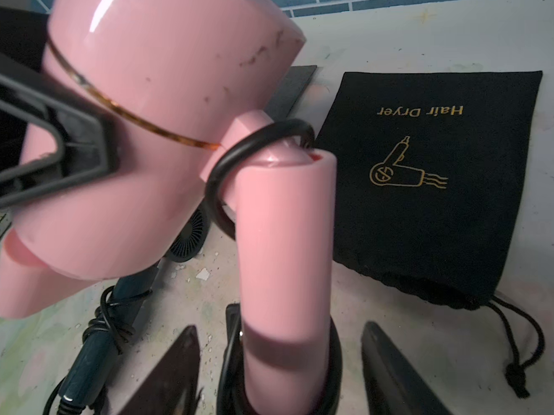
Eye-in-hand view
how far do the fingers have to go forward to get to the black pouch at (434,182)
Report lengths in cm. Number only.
18.0
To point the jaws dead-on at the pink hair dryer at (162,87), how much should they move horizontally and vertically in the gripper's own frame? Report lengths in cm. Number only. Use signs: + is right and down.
(-2.7, -7.5)
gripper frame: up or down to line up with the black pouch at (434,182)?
down
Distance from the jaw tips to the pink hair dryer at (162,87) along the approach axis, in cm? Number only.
0.6
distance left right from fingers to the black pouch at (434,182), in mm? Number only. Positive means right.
154
